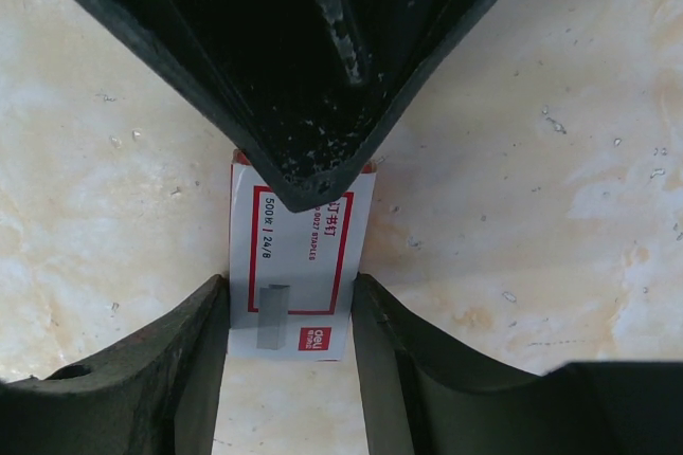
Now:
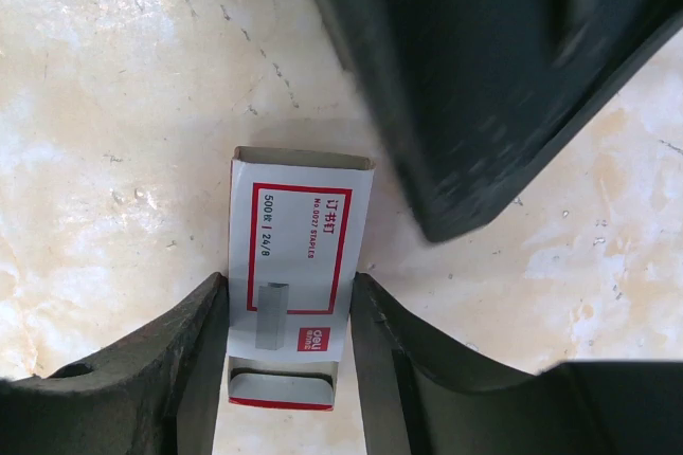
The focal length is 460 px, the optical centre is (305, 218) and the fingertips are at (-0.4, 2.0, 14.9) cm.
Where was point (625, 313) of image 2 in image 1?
out of view
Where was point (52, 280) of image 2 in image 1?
[57, 234]
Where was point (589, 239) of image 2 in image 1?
[645, 171]
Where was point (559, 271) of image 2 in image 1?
[609, 209]
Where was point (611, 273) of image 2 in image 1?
[671, 210]
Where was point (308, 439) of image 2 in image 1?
[334, 395]
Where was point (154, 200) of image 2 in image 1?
[153, 142]
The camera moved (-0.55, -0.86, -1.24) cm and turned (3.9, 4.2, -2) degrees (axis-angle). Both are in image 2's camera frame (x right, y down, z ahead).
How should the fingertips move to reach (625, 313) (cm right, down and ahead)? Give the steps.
Match in image 1: out of view, so can't triangulate
Depth by eye ≈ 17.5 cm
Right of the camera ≈ 12.4 cm
Down from the camera ≈ 3.7 cm
From the fingertips = (right, down, depth) − fingertips = (12.4, 3.7, 17.5) − (-0.4, 2.0, 14.9) = (12.8, 1.7, 2.6) cm
Between the fingers? no
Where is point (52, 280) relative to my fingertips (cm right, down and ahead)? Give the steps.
Match in image 1: (57, 234)
Lens distortion: small
Without the rotation = (57, 234) rotated by (-3.9, -4.2, 2) degrees = (9, 257)
Disparity in x = 9 − 52 = -43 px
Pixels from centre = 9 − 305 = -296 px
Depth = (focal length × move right − pixels from centre × move ahead) / disparity = (460 × (-0.55) − (-296) × (-1.24)) / (-43) = (-253 − 367.04) / (-43) = -620.04 / (-43) = 14.4 cm
Right of the camera = (x − centre x) × depth / focal length = (52 − 305) × 14.4 / 460 = -7.9 cm
Down from the camera = (y − centre y) × depth / focal length = (280 − 218) × 14.4 / 460 = 1.9 cm
From the fingertips = (right, down, depth) − fingertips = (-7.9, 1.9, 14.4) − (-0.4, 2.0, 14.9) = (-7.5, -0.1, -0.5) cm
Between the fingers? no
